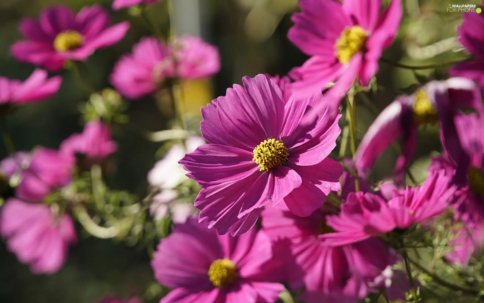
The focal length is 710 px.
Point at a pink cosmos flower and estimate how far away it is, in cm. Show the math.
Position in the image: (261, 156)
Edge pixels: (195, 200), (336, 114)
Size in pixels = sqrt((336 - 195)^2 + (200 - 114)^2) = 165 px
Real size ≈ 7.2 cm
Distance = focal length * real size / size in pixels = 710 * 7.2 / 165 = 31.0 cm
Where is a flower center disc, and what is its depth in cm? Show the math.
Position in the image: (350, 43)
Edge pixels: (338, 59), (361, 27)
Size in pixels = sqrt((361 - 338)^2 + (59 - 27)^2) = 39 px
Real size ≈ 1.8 cm
Distance = focal length * real size / size in pixels = 710 * 1.8 / 39 = 32.8 cm
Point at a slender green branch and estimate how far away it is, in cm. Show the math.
Position in the image: (417, 67)
Edge pixels: (380, 59), (461, 60)
Size in pixels = sqrt((461 - 380)^2 + (60 - 59)^2) = 81 px
Real size ≈ 3.6 cm
Distance = focal length * real size / size in pixels = 710 * 3.6 / 81 = 31.6 cm
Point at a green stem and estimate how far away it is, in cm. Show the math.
Position in the image: (353, 129)
Edge pixels: (351, 91), (357, 191)
Size in pixels = sqrt((357 - 351)^2 + (191 - 91)^2) = 100 px
Real size ≈ 4.5 cm
Distance = focal length * real size / size in pixels = 710 * 4.5 / 100 = 31.9 cm
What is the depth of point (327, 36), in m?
0.34
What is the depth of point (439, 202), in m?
0.28
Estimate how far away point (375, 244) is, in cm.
32.9
